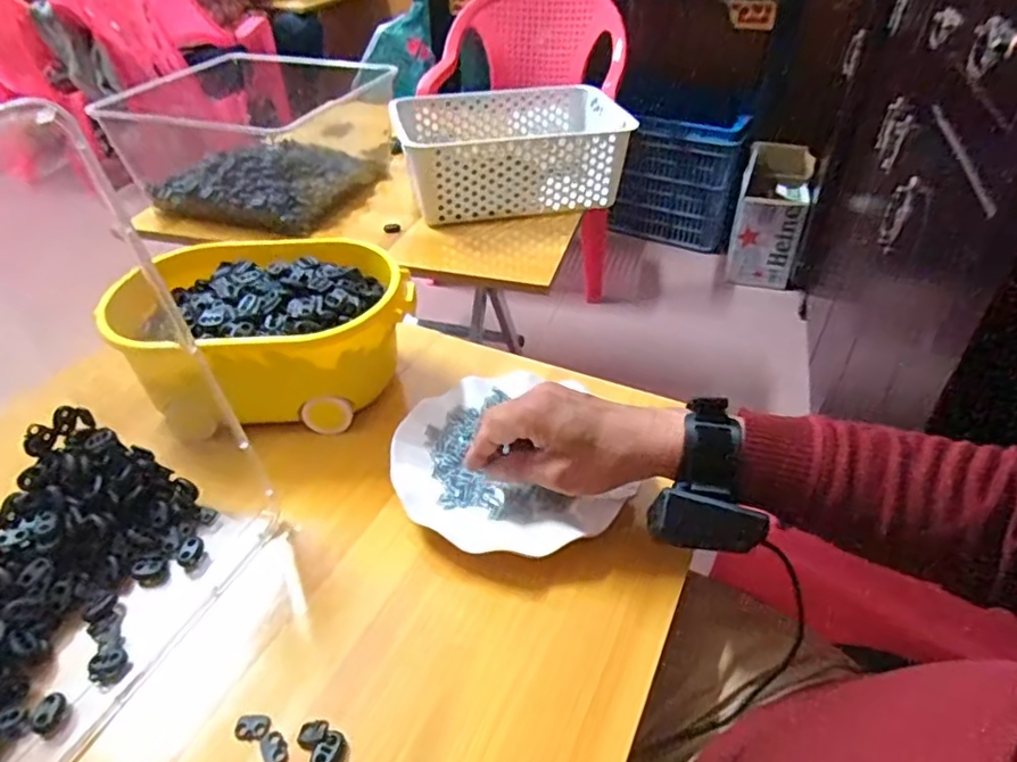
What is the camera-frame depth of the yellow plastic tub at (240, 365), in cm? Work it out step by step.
Opposite edges: (93, 319), (415, 305)
Actual span across the view: about 28.1 cm
Span in pixels = sqrt((415 - 93)^2 + (319 - 305)^2) = 322 px
Focal length: about 640 px
Depth = focal length * actual span / span in pixels = 640 * 28.1 / 322 = 55.9 cm
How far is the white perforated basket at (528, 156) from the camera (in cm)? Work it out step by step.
Opposite edges: (402, 150), (639, 123)
Actual span across the view: about 33.3 cm
Span in pixels = sqrt((639 - 402)^2 + (150 - 123)^2) = 239 px
Depth = focal length * actual span / span in pixels = 640 * 33.3 / 239 = 89.2 cm
